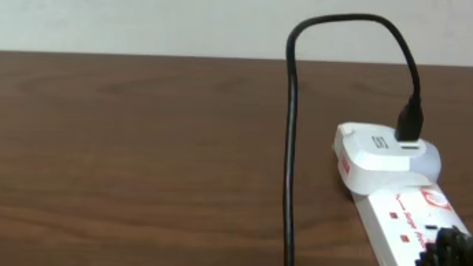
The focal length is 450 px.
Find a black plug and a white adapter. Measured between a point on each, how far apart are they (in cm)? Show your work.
Black plug: at (409, 124), depth ≈ 33.2 cm
White adapter: at (388, 169), depth ≈ 32.0 cm
Gap in the image plane ≈ 3.9 cm
Depth gap = 33.2 - 32.0 = 1.2 cm
Distance = sqrt(gap in the image plane^2 + depth gap^2) = sqrt(3.9^2 + 1.2^2) = 4.1 cm
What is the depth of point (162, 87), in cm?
53.9
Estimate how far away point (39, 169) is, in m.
0.399
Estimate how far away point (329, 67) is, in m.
0.590
